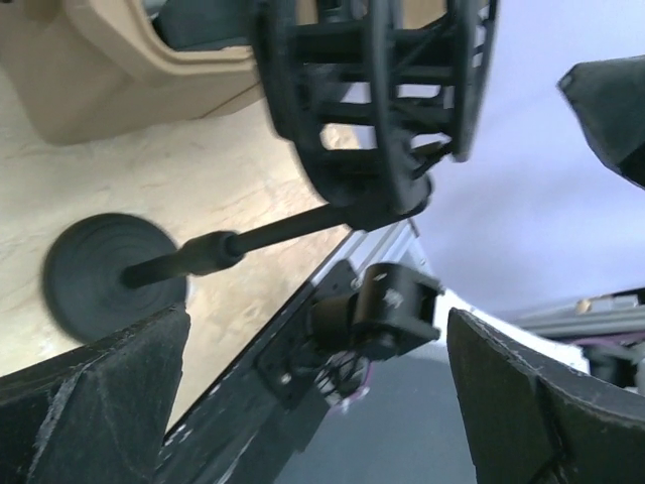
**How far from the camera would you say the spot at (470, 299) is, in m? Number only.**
0.773

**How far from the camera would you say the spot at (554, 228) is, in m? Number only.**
0.636

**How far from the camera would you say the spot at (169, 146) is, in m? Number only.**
0.412

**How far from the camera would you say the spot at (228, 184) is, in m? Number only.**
0.457

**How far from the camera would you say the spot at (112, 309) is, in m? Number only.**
0.327

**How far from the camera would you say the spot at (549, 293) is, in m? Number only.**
0.699

